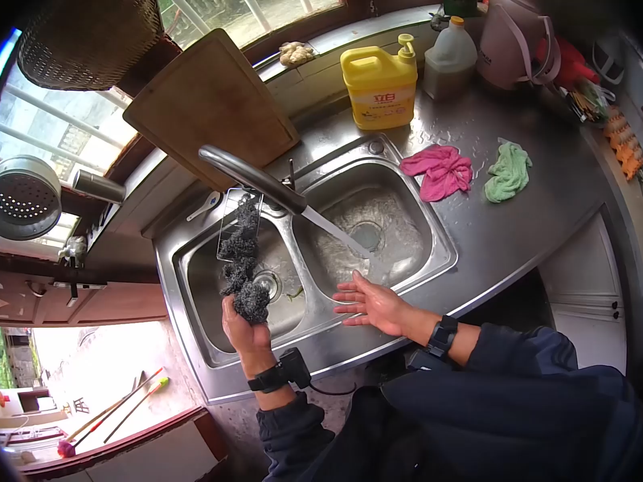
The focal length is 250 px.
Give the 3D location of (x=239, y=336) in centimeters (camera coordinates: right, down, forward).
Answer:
(-13.3, 15.4, 36.2)

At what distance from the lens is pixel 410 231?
26.81 inches

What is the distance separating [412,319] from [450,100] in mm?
616

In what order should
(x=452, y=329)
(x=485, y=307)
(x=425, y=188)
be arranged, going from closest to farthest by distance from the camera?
(x=452, y=329) < (x=425, y=188) < (x=485, y=307)

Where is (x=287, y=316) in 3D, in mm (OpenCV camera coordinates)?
(-110, 240, 757)

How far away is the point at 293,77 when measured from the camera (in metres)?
0.47

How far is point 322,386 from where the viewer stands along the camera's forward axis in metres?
1.27

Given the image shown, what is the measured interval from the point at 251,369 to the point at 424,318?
28.9 centimetres

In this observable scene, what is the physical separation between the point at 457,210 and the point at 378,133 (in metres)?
0.27

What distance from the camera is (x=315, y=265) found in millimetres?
692

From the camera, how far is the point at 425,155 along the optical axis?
20.57 inches

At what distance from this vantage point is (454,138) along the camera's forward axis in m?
0.52

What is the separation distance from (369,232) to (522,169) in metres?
0.47

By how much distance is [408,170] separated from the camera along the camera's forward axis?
538mm

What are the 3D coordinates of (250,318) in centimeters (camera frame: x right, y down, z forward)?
(-11.8, 12.7, 38.3)

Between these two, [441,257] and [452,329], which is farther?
[441,257]

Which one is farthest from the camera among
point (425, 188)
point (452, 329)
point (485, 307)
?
point (485, 307)

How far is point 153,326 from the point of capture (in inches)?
68.00

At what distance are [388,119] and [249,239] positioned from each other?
0.40 meters

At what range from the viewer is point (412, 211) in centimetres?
66.9

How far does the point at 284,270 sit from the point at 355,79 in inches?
23.72

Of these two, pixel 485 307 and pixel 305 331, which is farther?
pixel 485 307
